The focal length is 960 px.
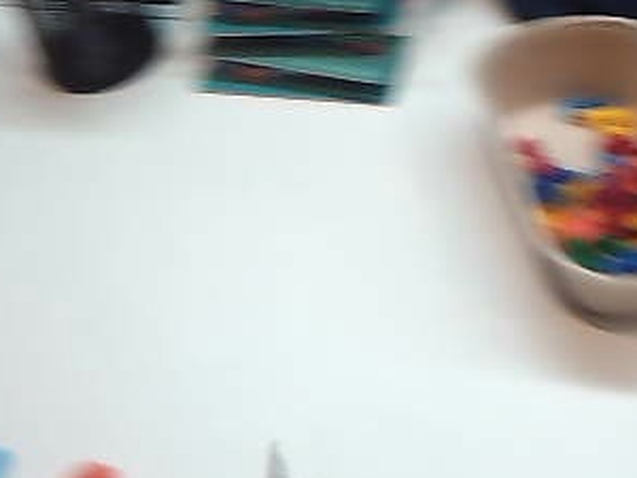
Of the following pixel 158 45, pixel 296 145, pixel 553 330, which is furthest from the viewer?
pixel 158 45

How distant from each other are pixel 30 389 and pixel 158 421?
69mm

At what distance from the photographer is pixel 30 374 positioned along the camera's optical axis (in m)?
0.49

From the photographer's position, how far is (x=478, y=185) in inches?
20.60

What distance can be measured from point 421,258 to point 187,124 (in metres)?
0.18

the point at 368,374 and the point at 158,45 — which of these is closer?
the point at 368,374

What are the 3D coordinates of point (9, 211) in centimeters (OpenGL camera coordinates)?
(-17.5, 1.7, -56.6)

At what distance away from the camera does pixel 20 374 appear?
488 mm

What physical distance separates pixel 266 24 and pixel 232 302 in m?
0.20

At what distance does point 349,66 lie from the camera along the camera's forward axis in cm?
58.8

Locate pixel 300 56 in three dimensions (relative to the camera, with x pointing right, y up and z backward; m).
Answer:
(-0.012, 0.114, -0.599)

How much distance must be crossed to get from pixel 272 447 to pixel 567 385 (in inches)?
5.27

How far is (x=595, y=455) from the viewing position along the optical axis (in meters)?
0.41

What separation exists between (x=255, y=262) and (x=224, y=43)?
17.3 cm

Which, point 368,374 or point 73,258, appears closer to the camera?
point 368,374

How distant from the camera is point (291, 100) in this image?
59.6cm

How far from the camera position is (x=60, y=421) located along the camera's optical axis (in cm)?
46.7

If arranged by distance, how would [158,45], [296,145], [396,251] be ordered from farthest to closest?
[158,45] > [296,145] > [396,251]

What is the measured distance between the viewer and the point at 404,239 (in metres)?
0.51

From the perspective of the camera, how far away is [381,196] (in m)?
0.53

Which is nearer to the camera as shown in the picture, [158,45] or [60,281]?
[60,281]

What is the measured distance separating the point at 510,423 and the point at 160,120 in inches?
11.60

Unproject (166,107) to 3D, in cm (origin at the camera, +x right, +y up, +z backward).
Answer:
(-9.5, 8.3, -60.8)
